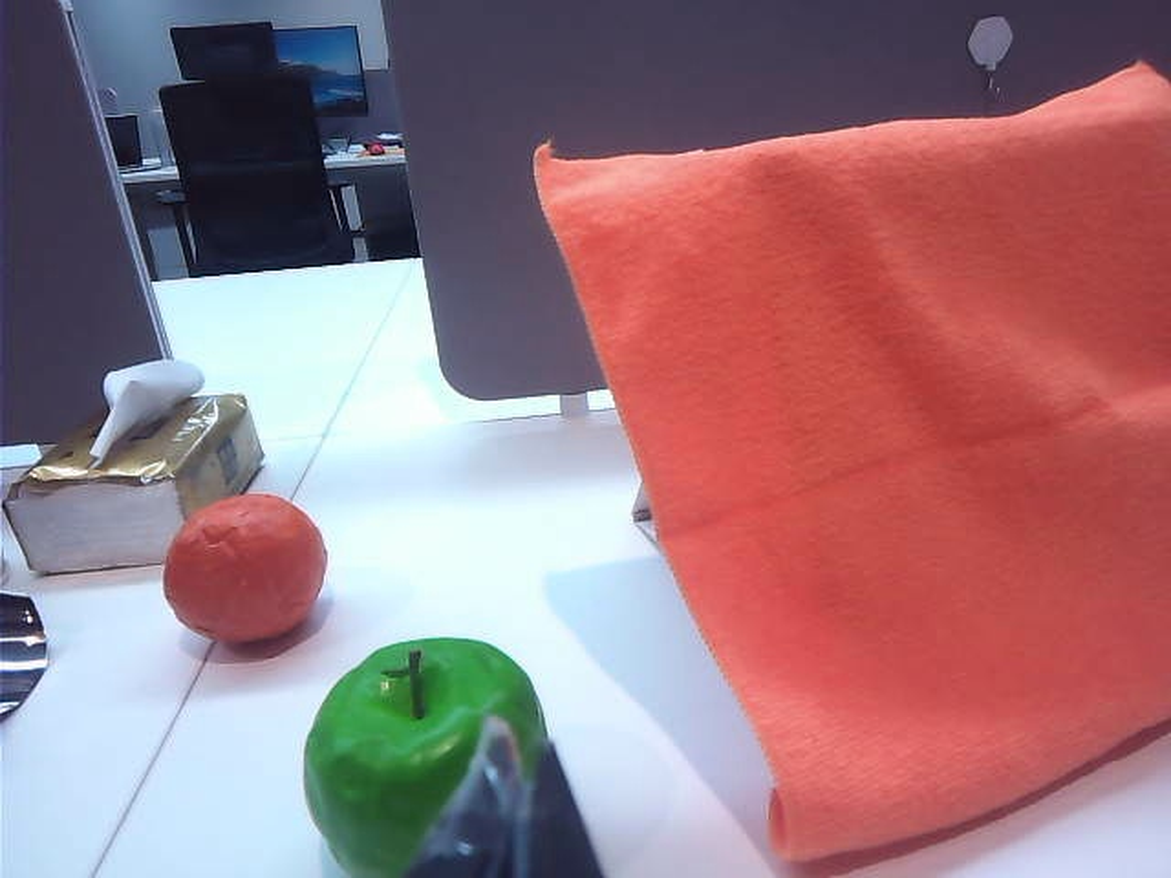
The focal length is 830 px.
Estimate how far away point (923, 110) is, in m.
0.595
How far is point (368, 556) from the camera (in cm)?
49.0
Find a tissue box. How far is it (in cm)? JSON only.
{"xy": [138, 474], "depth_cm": 47.9}
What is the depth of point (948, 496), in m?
0.306
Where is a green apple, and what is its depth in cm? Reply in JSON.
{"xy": [412, 739], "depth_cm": 25.8}
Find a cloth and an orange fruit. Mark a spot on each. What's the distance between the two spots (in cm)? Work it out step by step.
Cloth: at (897, 458), depth: about 30.3 cm
Orange fruit: at (246, 569), depth: about 38.5 cm
Gap across the image: about 27.7 cm
Depth gap = 38.5 - 30.3 = 8.2 cm
Straight-line distance = sqrt(gap across the image^2 + depth gap^2) = sqrt(27.7^2 + 8.2^2) = 28.9 cm
